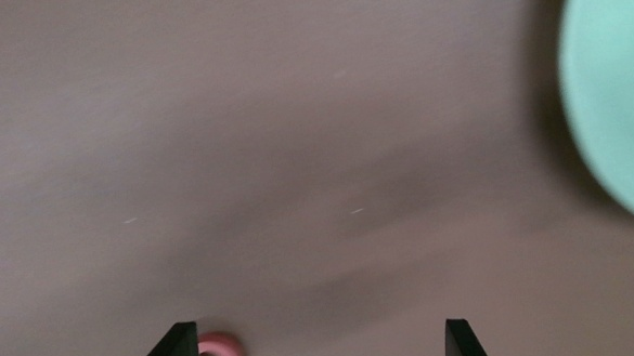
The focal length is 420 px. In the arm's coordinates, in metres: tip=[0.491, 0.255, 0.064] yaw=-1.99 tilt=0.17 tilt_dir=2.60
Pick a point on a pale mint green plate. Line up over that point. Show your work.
Pale mint green plate: at (626, 31)
Going straight down, the gripper lands at: (330, 248)
Gap right in the image ≈ 0.141 m
Gap up in the image ≈ 0.110 m
Image right, in the arm's axes = (cos(yaw), sin(yaw)) = (cos(-1.99), sin(-1.99)) = (-0.407, -0.913)
Image up, in the arm's axes = (-sin(yaw), cos(yaw)) = (0.913, -0.407)
Move = gap right · image right + gap up · image up = 0.141 · (-0.407, -0.913) + 0.110 · (0.913, -0.407) = (0.043, -0.174) m
Goal = tip + move = (0.491, 0.255) + (0.043, -0.174) = (0.534, 0.081) m
Length of the move = √(0.043² + (-0.174)²) = 0.179 m
Lined up to begin with (within 0.02 m)? 0.179 ≥ 0.02, so no
